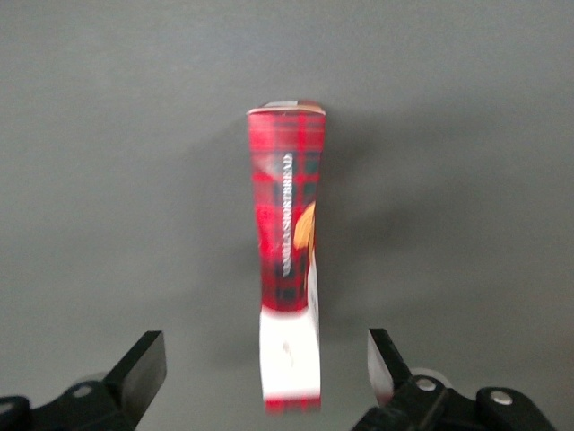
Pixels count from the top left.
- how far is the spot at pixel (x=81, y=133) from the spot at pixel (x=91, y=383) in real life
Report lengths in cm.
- 22.9 centimeters
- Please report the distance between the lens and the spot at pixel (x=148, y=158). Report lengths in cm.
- 28.1 centimeters
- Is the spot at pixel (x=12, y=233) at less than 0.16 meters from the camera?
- no
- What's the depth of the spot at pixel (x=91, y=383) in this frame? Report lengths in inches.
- 4.2 inches
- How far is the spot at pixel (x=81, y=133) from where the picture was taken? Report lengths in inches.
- 10.8 inches
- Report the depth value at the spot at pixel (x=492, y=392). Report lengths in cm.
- 9.7 centimeters
